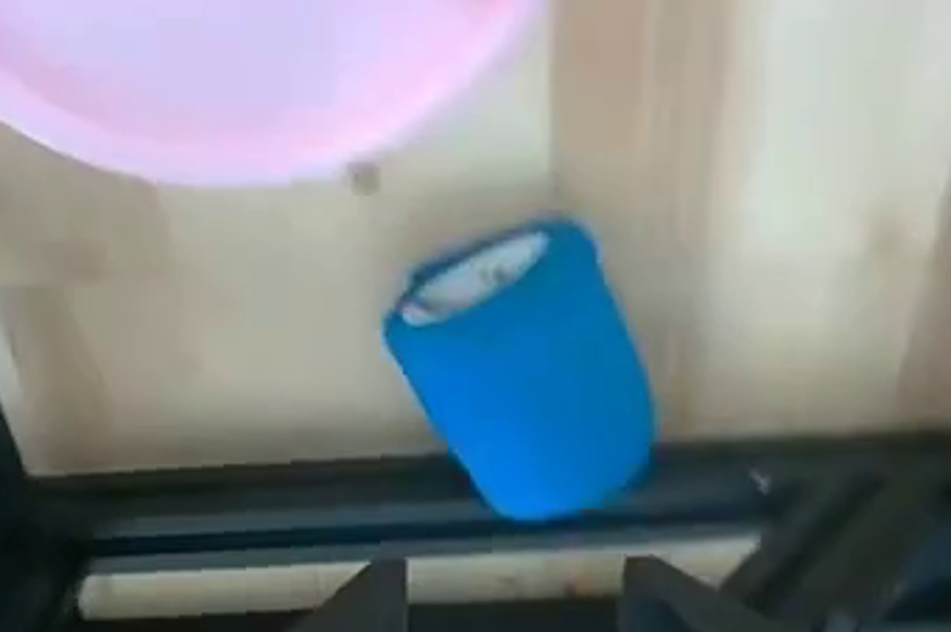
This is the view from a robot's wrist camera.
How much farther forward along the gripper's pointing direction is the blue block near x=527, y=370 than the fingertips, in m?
Close to 0.091 m.
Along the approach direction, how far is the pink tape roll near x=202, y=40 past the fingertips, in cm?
2.2 cm more.
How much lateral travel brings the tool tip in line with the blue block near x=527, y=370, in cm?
Estimate: 1.0 cm to the right.
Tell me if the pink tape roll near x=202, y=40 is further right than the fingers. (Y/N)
N.
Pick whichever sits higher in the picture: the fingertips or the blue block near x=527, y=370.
In the picture, the blue block near x=527, y=370 appears higher than the fingertips.
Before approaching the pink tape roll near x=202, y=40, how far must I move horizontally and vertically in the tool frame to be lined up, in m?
Move the gripper 0.038 m to the left and 0.062 m up.
